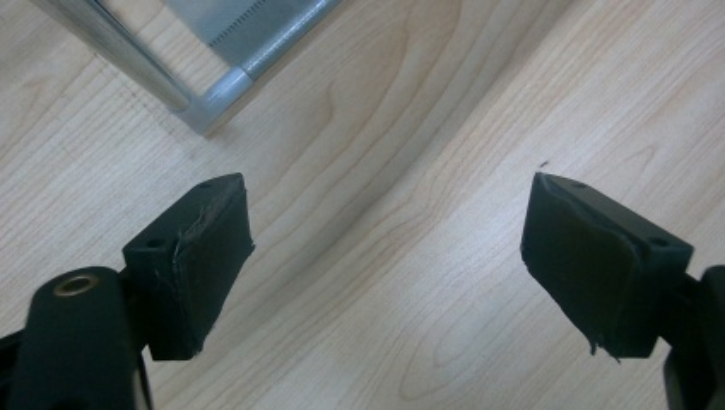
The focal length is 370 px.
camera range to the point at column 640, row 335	73 mm
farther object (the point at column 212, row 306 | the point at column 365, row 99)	The point at column 365, row 99
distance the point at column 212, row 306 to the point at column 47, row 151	150 mm
